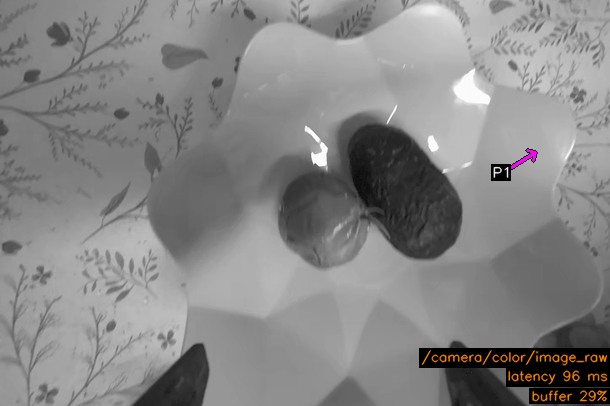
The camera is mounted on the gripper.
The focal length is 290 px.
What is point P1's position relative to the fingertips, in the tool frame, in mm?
right: 135 mm, up: 30 mm, forward: 110 mm
